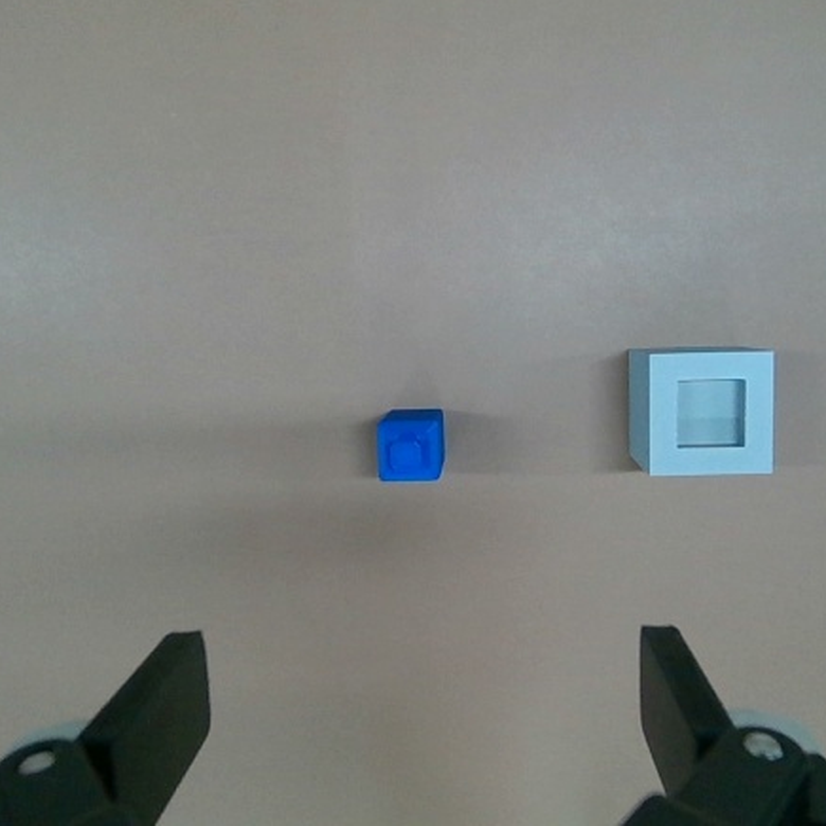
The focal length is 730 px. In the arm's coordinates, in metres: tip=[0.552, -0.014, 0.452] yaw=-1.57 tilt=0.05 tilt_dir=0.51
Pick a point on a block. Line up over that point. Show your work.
Block: at (701, 404)
Going straight down, the gripper lands at: (482, 392)
Error right in the picture ~ 0.162 m
Error up in the picture ~ -0.003 m
Picture right, in the arm's axes = (cos(yaw), sin(yaw)) = (cos(-1.57), sin(-1.57)) = (0.001, -1.000)
Picture up, in the arm's axes = (-sin(yaw), cos(yaw)) = (1.000, 0.001)
Move = error right * picture right + error up * picture up = 0.162 * (0.001, -1.000) + (-0.003) * (1.000, 0.001) = (-0.003, -0.162) m
Target = tip + move = (0.552, -0.014) + (-0.003, -0.162) = (0.549, -0.176) m
Length of the move = sqrt((-0.003)**2 + (-0.162)**2) = 0.162 m
Already lined up (within 0.02 m)? 0.162 >= 0.02, so no
